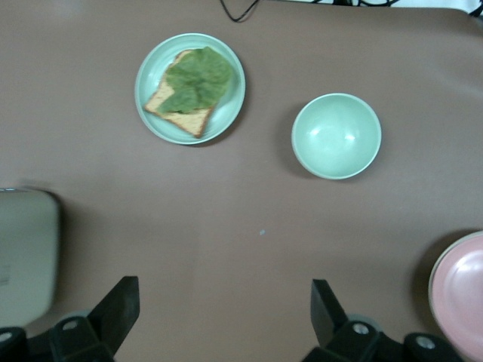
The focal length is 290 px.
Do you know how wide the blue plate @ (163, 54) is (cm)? 20.0
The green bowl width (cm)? 13.7
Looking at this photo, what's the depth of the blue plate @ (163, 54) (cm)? 53.4
